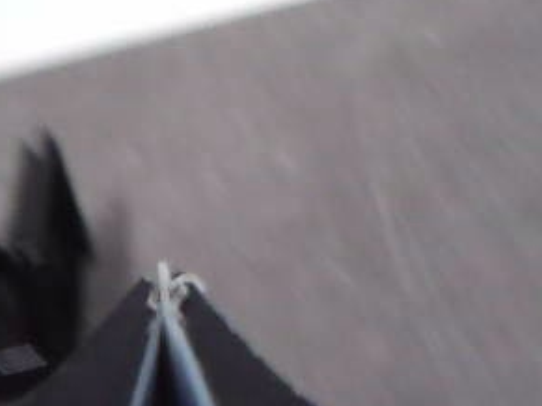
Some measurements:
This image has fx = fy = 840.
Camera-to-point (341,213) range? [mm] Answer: 478 millimetres
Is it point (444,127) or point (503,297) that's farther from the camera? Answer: Point (444,127)
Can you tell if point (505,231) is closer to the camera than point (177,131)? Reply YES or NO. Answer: YES
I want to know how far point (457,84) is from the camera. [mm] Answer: 588 millimetres
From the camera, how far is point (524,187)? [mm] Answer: 473 millimetres
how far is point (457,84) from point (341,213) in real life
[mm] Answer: 165 millimetres
